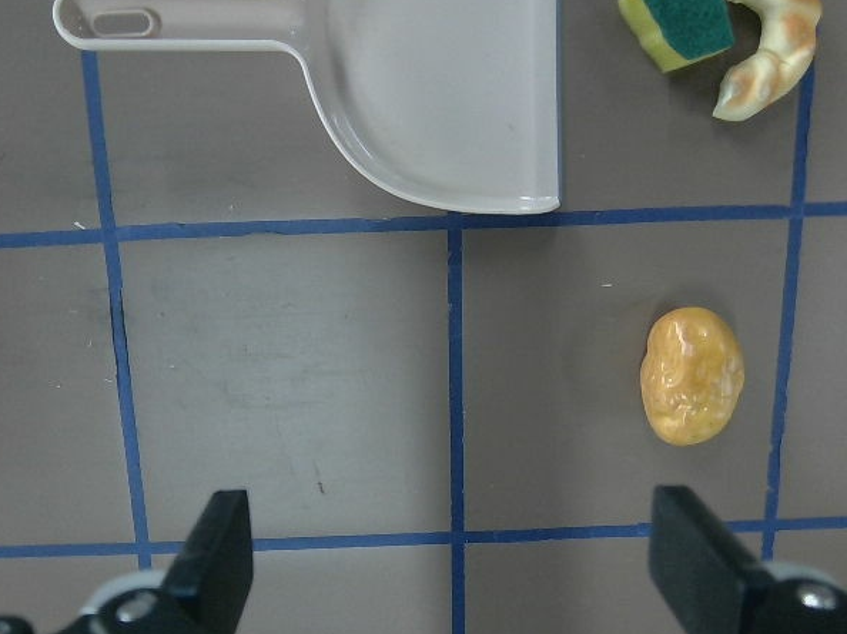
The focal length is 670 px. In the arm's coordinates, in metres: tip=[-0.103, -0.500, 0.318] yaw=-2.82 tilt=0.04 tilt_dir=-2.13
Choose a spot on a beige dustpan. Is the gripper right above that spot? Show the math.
Beige dustpan: at (434, 91)
Where the gripper would land: (414, 306)
Error right in the image: about 0.015 m
Error up in the image: about 0.145 m
Image right, in the arm's axes = (cos(yaw), sin(yaw)) = (cos(-2.82), sin(-2.82)) = (-0.949, -0.316)
Image up, in the arm's axes = (-sin(yaw), cos(yaw)) = (0.316, -0.949)
Move = error right * image right + error up * image up = 0.015 * (-0.949, -0.316) + 0.145 * (0.316, -0.949) = (0.032, -0.142) m
Goal = tip + move = (-0.103, -0.500) + (0.032, -0.142) = (-0.071, -0.642) m
Length of the move = sqrt(0.032^2 + (-0.142)^2) = 0.146 m
Lined up (within 0.02 m)? 0.146 >= 0.02, so no
